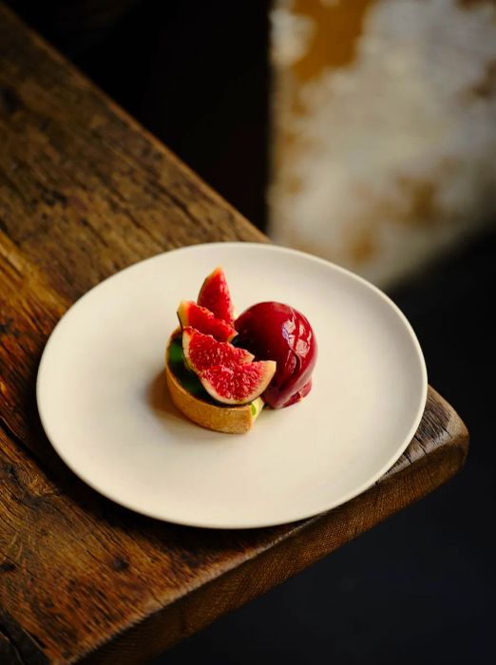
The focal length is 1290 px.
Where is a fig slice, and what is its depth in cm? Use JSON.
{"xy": [238, 381], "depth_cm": 67.7}
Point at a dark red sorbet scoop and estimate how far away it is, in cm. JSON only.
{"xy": [280, 348], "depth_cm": 69.1}
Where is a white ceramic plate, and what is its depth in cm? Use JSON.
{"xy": [282, 443], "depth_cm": 68.7}
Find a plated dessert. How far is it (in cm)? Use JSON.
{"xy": [238, 358], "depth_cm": 69.4}
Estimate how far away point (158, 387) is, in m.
0.719
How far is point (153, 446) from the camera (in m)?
0.684
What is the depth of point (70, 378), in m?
0.722
